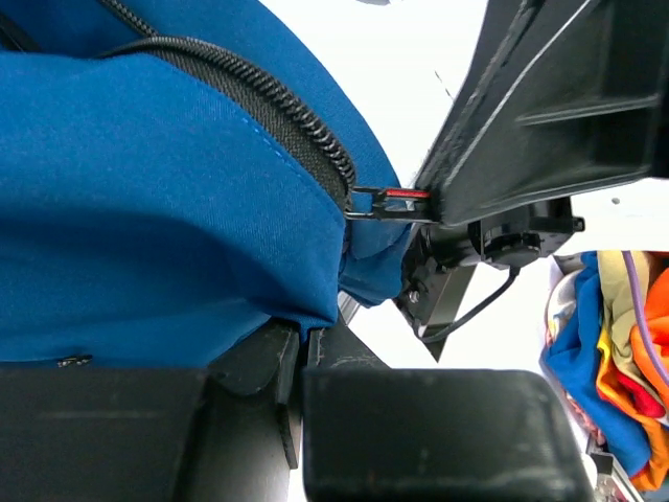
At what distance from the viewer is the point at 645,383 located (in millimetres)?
532

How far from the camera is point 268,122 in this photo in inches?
3.70

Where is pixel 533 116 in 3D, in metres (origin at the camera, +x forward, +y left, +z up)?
(0.116, -0.059, 0.039)

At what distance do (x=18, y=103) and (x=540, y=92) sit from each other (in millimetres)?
126

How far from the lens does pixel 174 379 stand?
3.6 centimetres

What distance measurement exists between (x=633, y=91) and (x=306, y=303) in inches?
4.70

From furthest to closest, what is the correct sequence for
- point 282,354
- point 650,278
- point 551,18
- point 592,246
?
point 650,278 → point 592,246 → point 551,18 → point 282,354

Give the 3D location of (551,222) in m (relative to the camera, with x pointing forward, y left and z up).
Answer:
(0.349, -0.192, 0.028)

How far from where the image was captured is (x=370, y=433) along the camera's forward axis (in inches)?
1.23

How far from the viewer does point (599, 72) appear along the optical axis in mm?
127

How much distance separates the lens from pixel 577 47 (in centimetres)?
11.7

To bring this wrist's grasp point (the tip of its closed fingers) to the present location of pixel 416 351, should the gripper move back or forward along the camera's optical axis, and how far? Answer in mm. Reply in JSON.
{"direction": "forward", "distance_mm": 273}

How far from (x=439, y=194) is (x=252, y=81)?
0.06m

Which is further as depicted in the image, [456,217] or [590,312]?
[590,312]

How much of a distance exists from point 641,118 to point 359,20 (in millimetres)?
421

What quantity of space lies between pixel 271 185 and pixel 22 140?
49 mm

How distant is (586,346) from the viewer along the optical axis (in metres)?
0.56

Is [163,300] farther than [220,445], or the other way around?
[163,300]

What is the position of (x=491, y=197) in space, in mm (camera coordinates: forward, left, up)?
(117, -47, 17)

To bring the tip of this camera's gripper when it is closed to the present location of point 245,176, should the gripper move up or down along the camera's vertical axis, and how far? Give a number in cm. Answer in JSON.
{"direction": "up", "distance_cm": 3.4}

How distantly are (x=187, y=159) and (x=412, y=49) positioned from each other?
0.54m

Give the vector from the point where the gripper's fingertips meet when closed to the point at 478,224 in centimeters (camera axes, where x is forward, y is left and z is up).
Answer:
(25.8, -15.6, 4.7)

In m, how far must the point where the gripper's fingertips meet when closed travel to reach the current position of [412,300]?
0.29

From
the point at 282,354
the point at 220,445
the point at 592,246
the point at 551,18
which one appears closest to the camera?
the point at 220,445

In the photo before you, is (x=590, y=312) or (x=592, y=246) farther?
(x=590, y=312)

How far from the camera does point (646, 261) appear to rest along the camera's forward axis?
54.8 centimetres

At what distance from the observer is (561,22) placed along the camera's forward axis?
4.29 inches
